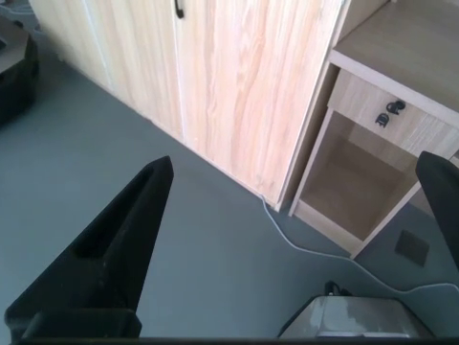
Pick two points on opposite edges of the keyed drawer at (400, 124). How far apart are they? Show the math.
Actual span ~ 28.2 cm
Opposite edges: (334, 89), (454, 152)
Apparent span = sqrt((454 - 334)**2 + (152 - 89)**2) = 136 px
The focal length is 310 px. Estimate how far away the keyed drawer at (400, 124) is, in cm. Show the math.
Depth = focal length * actual span / apparent span = 310 * 28.2 / 136 = 64.3 cm
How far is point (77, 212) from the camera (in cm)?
107.3
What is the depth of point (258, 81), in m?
0.790
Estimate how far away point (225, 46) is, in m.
0.775
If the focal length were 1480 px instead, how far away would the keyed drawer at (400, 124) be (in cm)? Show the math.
Depth = focal length * actual span / apparent span = 1480 * 28.2 / 136 = 306.9 cm
